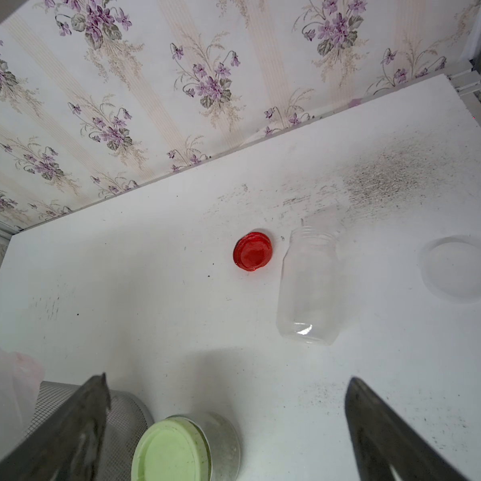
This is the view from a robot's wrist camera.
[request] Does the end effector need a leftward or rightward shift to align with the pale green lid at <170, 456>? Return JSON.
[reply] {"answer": "left"}
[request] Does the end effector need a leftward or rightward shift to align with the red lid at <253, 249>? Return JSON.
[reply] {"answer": "right"}
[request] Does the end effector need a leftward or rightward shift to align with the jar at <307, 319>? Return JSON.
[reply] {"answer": "right"}
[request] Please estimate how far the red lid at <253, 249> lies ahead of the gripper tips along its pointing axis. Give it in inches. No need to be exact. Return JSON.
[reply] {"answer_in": 13}
